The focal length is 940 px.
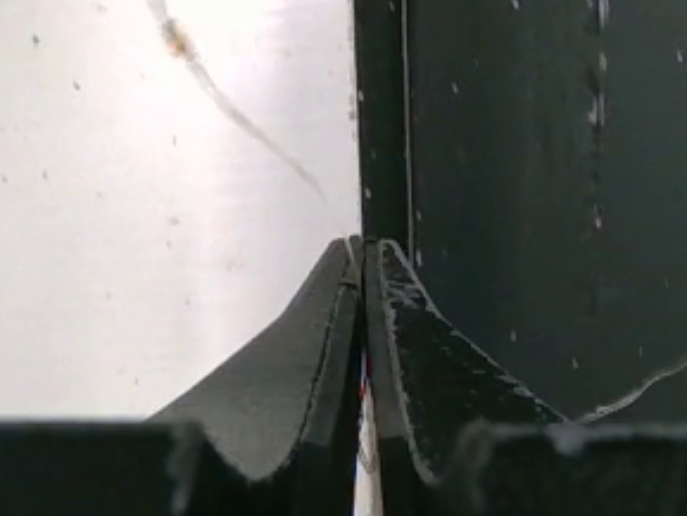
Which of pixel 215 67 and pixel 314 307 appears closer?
pixel 314 307

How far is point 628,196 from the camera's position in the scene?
0.31 m

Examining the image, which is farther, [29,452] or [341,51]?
[341,51]

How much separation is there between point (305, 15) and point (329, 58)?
16 millimetres

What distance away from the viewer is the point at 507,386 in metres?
0.09

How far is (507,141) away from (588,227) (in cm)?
4.0

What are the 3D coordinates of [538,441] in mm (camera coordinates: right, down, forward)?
(7, 6, 34)

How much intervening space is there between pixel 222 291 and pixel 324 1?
102mm

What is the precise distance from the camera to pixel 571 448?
0.111 feet

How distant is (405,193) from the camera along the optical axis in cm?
31.0

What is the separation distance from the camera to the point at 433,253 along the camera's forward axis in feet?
1.03

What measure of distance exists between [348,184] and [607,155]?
0.09 metres

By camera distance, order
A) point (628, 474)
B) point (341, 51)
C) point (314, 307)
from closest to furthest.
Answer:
point (628, 474), point (314, 307), point (341, 51)

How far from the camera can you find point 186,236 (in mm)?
311

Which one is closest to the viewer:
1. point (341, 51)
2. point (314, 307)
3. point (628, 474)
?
point (628, 474)

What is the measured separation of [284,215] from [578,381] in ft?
0.38

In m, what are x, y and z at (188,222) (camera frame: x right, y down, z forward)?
(-0.051, -0.012, 0.310)

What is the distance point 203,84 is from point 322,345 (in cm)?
21.1

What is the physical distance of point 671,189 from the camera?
1.004ft

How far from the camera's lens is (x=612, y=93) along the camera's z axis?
29.7 centimetres

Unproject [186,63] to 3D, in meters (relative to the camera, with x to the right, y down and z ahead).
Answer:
(-0.050, -0.063, 0.296)

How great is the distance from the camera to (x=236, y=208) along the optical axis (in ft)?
1.02

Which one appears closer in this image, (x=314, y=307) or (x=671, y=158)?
(x=314, y=307)
